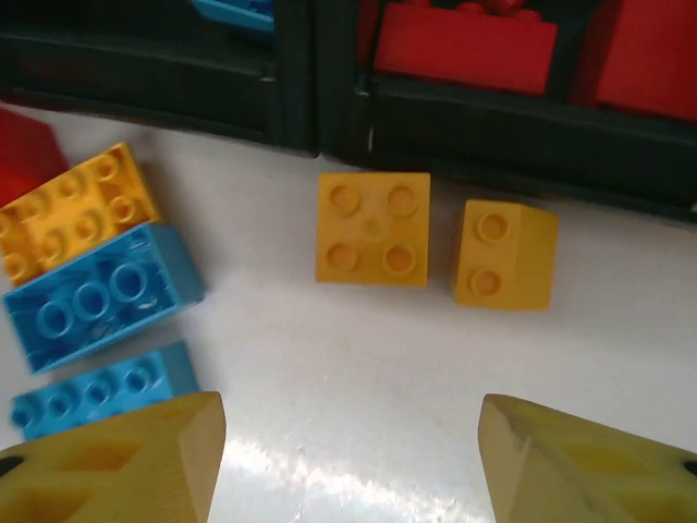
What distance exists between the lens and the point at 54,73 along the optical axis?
0.443 feet

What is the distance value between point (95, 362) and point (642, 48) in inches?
8.50

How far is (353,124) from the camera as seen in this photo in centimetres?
11.8

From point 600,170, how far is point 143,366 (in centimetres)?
15.6

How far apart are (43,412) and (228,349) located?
0.230ft

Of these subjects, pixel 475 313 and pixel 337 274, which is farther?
pixel 475 313

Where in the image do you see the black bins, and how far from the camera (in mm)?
(164, 92), 130 mm

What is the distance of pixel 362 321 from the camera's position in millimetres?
159

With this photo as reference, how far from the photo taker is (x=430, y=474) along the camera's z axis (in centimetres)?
15.6

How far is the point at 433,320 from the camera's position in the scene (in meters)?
0.155

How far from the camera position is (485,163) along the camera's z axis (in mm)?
120

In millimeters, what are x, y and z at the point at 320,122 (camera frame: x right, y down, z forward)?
(-7, -39, 120)

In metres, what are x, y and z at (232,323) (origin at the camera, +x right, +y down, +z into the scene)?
(-0.044, 0.024, 0.166)

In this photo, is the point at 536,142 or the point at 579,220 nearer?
the point at 536,142

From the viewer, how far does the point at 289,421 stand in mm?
164

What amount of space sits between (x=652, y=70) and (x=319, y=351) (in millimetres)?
134

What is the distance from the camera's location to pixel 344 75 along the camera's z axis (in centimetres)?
10.7

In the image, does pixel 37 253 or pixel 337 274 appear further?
pixel 37 253
